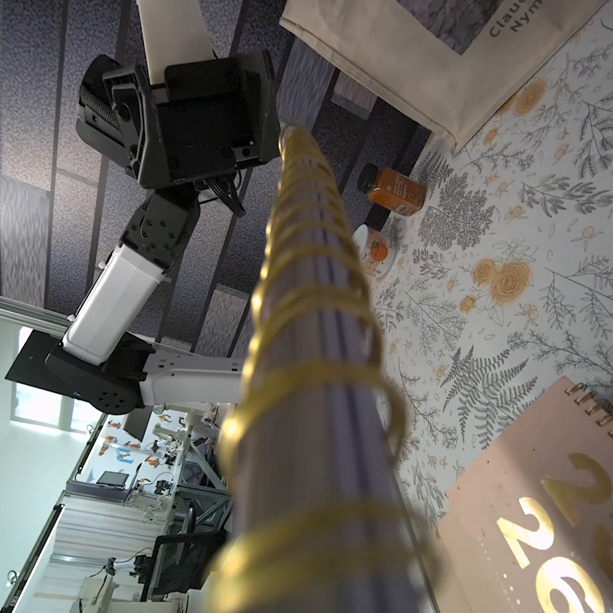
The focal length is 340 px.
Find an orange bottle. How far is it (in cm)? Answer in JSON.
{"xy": [392, 190], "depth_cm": 54.4}
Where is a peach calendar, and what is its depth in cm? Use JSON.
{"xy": [599, 520], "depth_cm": 19.1}
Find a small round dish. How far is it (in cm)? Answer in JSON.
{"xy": [372, 252], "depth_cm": 59.0}
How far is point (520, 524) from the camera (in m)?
0.227
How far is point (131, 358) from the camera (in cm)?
46.8
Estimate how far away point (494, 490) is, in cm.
25.2
